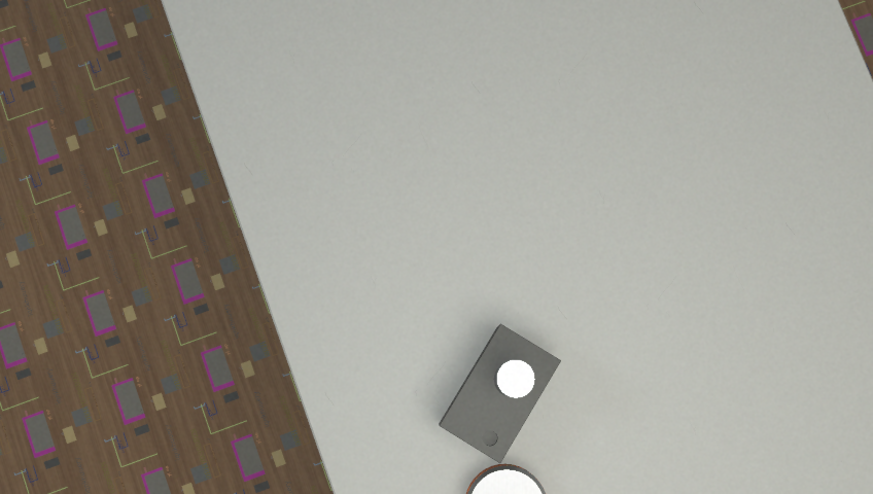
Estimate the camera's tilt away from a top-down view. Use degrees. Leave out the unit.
7
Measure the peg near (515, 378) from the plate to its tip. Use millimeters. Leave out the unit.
57
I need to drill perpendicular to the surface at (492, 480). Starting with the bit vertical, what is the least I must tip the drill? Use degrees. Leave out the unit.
1
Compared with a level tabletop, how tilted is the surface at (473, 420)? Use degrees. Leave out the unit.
0
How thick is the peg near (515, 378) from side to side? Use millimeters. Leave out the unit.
36
